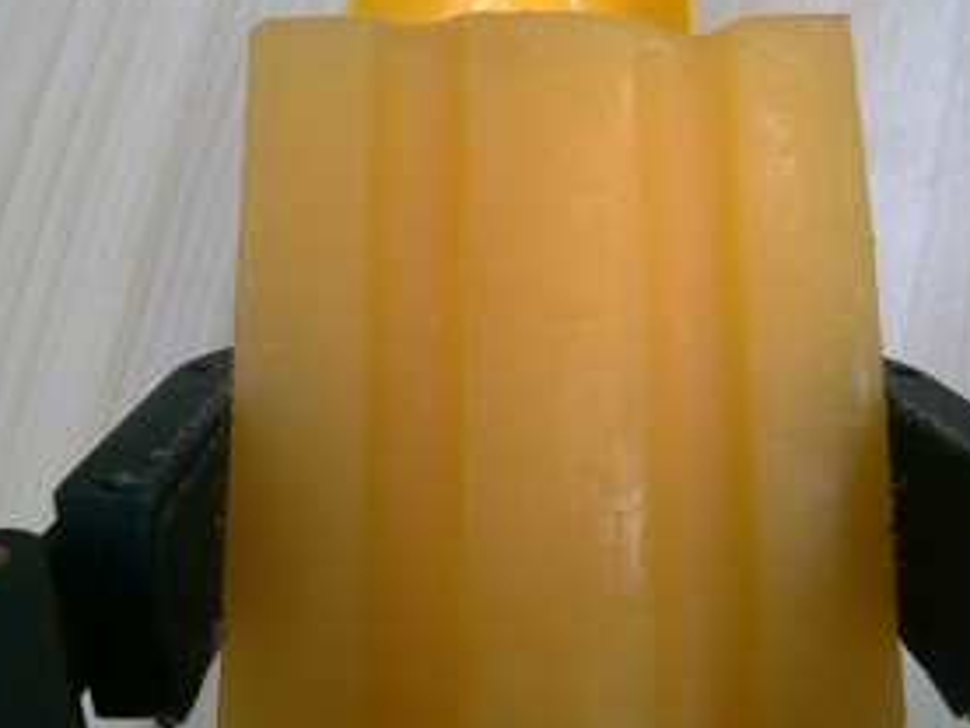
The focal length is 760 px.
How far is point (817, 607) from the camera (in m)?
0.074
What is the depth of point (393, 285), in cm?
7.9
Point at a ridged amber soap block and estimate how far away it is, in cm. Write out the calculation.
Pixel: (558, 558)
Opposite edges: (236, 388), (880, 388)
Size in pixels = 880 − 236 = 644 px
True size ≈ 6.6 cm
Depth = focal length × true size / size in pixels = 760 × 6.6 / 644 = 7.8 cm
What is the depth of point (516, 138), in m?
0.078
